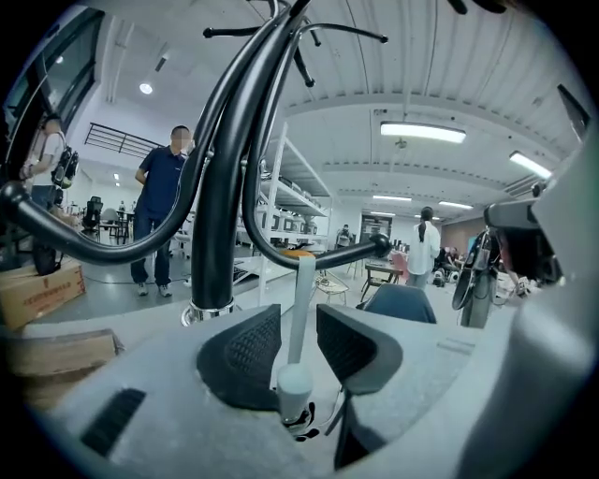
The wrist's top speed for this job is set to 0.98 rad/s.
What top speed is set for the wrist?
The wrist's top speed is set to 0.98 rad/s.

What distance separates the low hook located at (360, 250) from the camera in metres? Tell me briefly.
Roughly 0.11 m.

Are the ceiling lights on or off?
switched on

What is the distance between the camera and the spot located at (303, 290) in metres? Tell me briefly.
About 0.10 m from the camera.

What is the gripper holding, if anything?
It does not appear to be holding anything, as its jaws are apart with a gap between them.

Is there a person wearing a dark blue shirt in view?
Yes, a person in a dark blue shirt is standing on the left.

